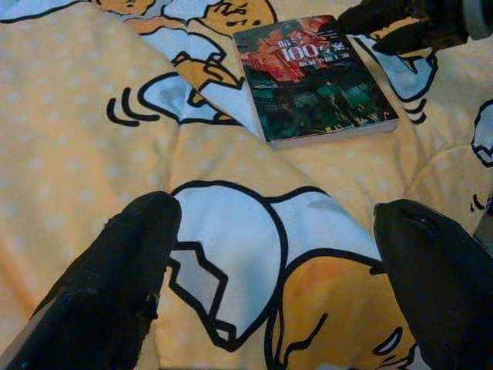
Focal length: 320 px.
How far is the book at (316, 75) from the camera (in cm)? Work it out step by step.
True size ≈ 13.5 cm
Edge pixels: (252, 92), (363, 64)
Size in pixels = √((363 − 252)² + (92 − 64)²) = 114 px
Distance = focal length × true size / size in pixels = 320 × 13.5 / 114 = 37.9 cm
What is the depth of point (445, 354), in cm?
6.8
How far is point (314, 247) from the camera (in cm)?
23.0
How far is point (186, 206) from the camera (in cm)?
23.6
